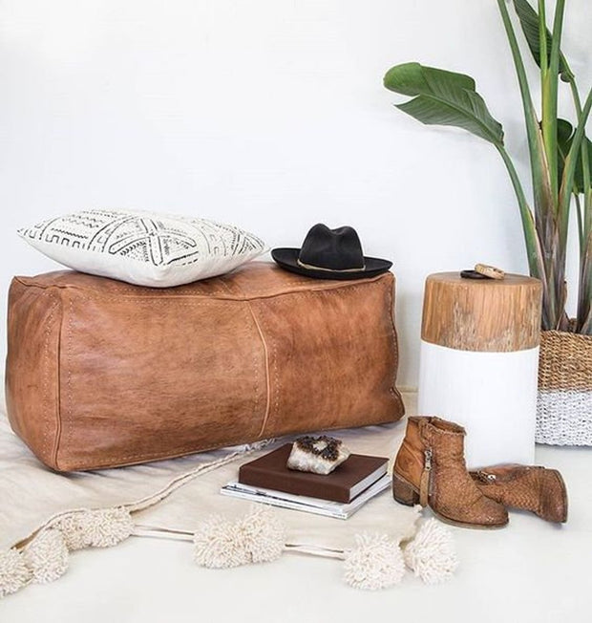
Estimate depth: the white mud cloth pillow. 11 feet
Measure the rectangular leather pouf at column 195, row 362 to the tan leather ankle boot at column 441, row 475, straight line. 2 feet
I'd like the distance from the camera to the rectangular leather pouf at column 195, row 362. 11 feet
What's the as-the-crow-flies distance from the white book at column 304, row 501 to the black fedora hat at column 330, row 255? 3 feet
What's the camera depth reading for the black fedora hat? 12 feet
